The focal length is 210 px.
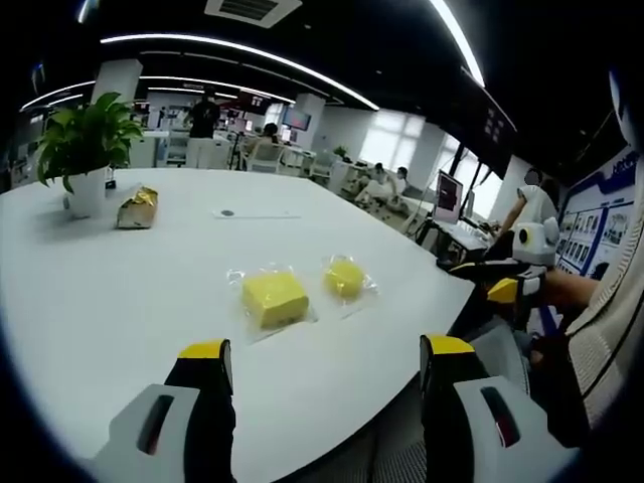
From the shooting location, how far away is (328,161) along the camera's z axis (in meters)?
4.08

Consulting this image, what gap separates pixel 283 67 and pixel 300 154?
9.020 feet

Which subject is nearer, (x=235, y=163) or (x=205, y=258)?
(x=205, y=258)

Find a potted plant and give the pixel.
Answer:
(84, 151)

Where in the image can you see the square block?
(274, 299)

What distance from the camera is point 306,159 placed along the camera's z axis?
419.3cm

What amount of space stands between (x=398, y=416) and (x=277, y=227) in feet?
1.76

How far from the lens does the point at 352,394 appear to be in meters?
0.23

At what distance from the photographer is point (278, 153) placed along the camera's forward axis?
2.86 meters

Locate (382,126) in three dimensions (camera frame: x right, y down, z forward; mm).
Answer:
(1523, -3106, 5019)

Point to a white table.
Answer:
[91, 291]

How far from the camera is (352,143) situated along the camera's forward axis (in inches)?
222.83

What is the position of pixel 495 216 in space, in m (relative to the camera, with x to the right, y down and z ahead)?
(3.494, -0.508, 3.363)

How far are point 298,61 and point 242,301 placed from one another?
4830mm

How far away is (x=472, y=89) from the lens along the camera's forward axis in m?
0.60

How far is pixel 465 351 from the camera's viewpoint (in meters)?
0.07

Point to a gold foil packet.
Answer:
(137,208)

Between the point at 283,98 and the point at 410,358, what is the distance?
717.0 cm

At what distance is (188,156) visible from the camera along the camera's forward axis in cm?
224.8

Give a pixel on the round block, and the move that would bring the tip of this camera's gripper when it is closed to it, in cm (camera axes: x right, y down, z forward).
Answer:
[345, 278], offset (4.0, 2.2, 29.0)

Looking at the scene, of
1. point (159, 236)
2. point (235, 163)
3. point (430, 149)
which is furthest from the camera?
point (430, 149)

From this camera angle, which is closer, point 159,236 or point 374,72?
point 159,236
